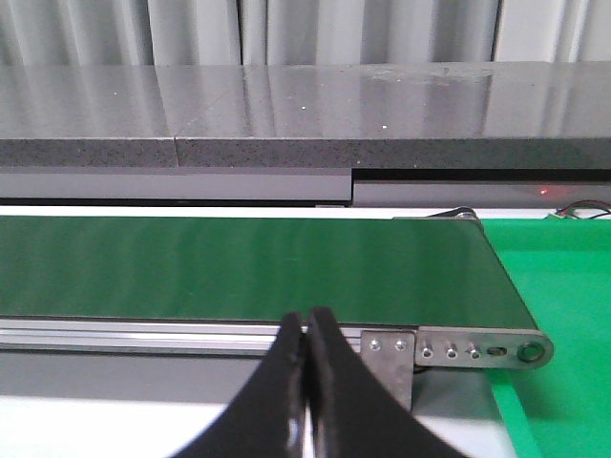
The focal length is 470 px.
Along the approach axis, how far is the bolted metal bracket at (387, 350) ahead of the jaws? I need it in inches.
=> 5.9 inches
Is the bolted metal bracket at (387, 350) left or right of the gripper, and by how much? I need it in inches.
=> 1.9 inches right
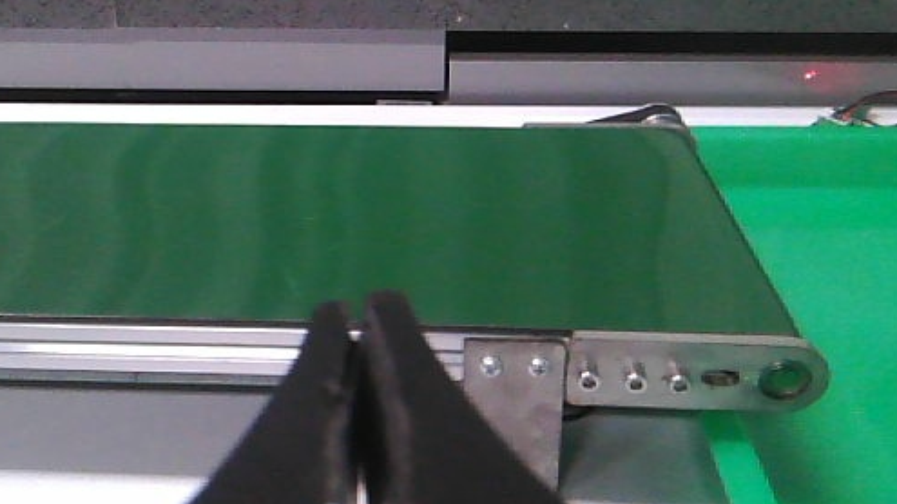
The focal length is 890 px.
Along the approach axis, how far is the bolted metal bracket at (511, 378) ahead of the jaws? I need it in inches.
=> 5.9 inches
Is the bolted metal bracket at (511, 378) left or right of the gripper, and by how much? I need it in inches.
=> 1.9 inches right
